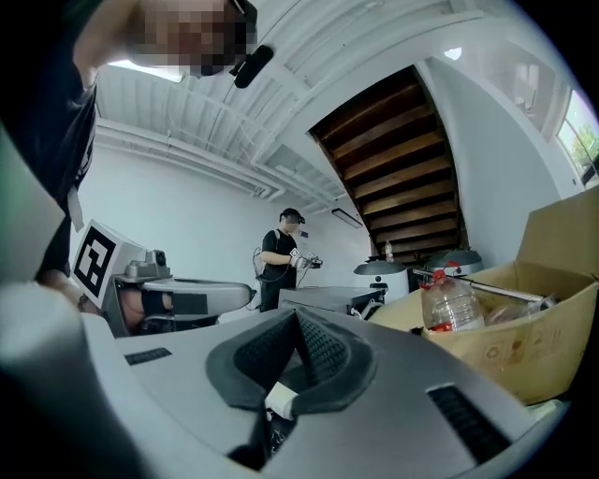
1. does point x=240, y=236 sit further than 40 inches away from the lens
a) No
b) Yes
b) Yes
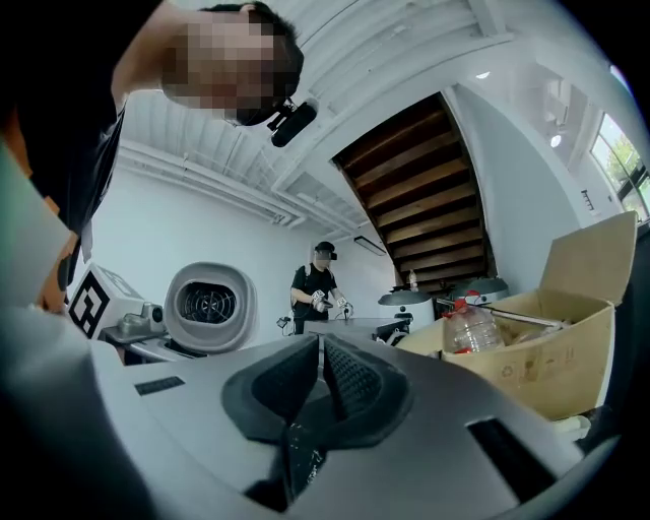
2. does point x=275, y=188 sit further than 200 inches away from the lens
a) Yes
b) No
b) No
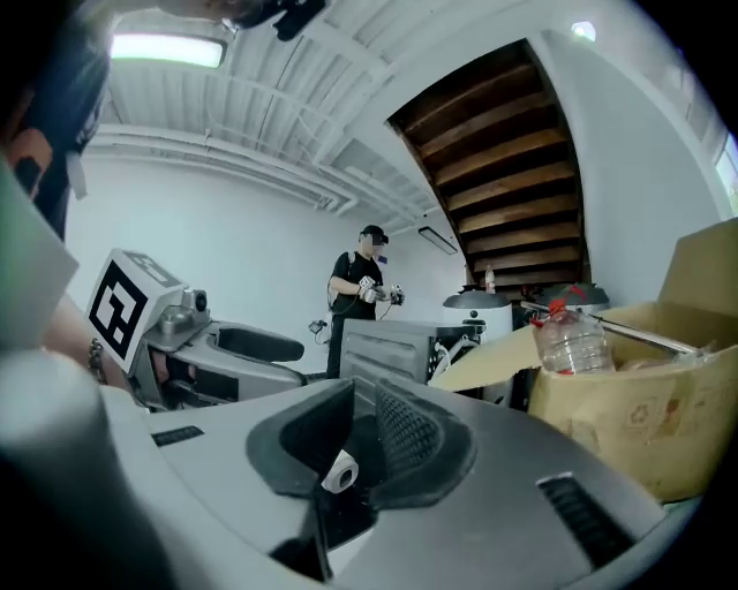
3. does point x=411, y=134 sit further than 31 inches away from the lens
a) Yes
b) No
a) Yes
